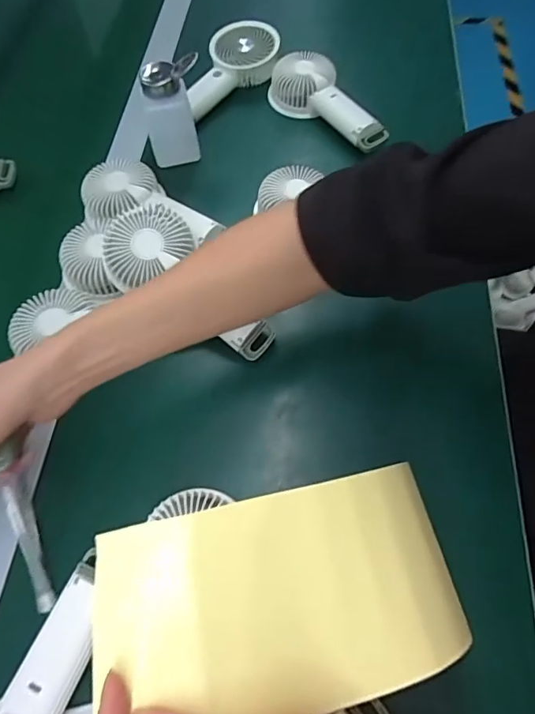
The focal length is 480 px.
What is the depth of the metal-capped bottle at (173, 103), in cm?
54.4
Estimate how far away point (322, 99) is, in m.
0.579
